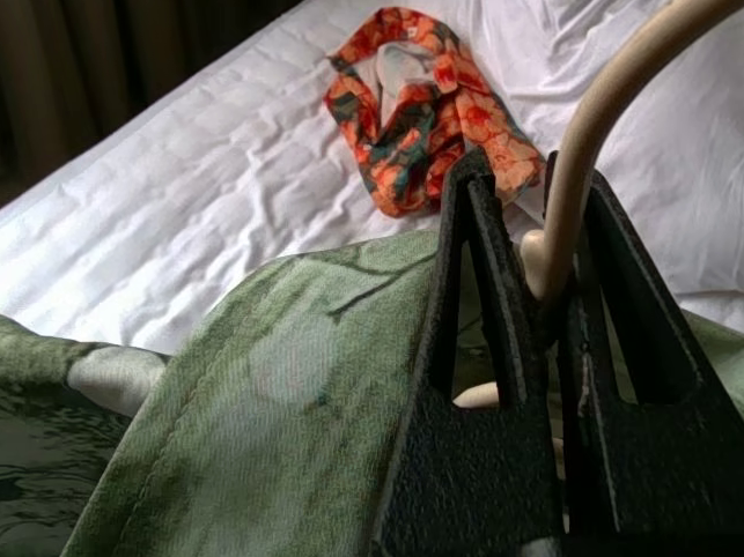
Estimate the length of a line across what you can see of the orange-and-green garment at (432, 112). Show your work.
Real span ~ 23.3 cm
Edge pixels: (356, 164), (485, 78)
Span in the image = sqrt((485 - 356)**2 + (164 - 78)**2) = 155 px
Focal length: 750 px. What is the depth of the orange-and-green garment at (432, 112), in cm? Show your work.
Depth = focal length * real span / span in the image = 750 * 23.3 / 155 = 112.7 cm
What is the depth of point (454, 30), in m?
1.203
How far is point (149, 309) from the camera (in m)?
0.913
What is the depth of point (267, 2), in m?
2.137
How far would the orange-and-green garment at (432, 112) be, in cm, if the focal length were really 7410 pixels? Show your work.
Depth = focal length * real span / span in the image = 7410 * 23.3 / 155 = 1113.9 cm
